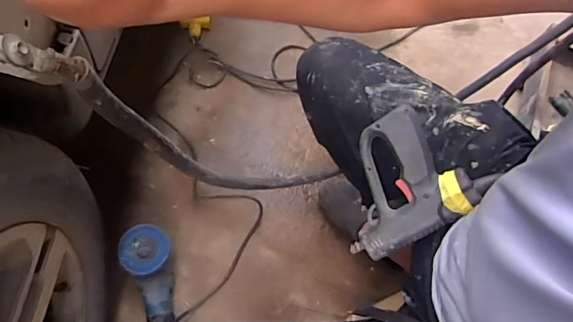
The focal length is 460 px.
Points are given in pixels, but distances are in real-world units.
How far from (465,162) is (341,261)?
1.622ft

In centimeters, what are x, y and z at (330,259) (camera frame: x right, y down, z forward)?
(9.7, 22.1, 102.3)

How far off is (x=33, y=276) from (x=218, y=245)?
0.459 metres

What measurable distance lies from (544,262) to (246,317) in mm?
717

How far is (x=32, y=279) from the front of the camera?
59.0 centimetres

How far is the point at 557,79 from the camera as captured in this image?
1.222m

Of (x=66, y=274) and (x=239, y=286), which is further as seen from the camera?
(x=239, y=286)

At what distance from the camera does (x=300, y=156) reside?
113.8 centimetres

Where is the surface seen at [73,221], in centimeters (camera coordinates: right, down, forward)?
(-31.4, 8.9, 67.3)

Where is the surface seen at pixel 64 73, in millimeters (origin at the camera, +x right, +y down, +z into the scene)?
(-179, -71, 369)

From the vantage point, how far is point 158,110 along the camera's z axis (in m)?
1.154

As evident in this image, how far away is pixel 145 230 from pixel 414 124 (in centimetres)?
56.2

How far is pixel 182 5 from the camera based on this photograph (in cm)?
28.5

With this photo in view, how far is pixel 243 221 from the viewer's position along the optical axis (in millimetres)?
1039

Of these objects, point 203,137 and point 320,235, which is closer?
point 320,235

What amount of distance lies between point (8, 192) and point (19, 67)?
19.3cm

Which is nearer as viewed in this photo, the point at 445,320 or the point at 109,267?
the point at 445,320

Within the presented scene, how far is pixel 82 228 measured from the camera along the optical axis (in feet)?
2.303

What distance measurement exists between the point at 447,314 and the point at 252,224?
590mm

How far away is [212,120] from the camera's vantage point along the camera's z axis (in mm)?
1165

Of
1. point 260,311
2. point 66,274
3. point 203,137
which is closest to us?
point 66,274

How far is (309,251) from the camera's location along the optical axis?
3.373ft

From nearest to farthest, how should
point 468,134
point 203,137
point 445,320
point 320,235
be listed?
point 445,320 → point 468,134 → point 320,235 → point 203,137
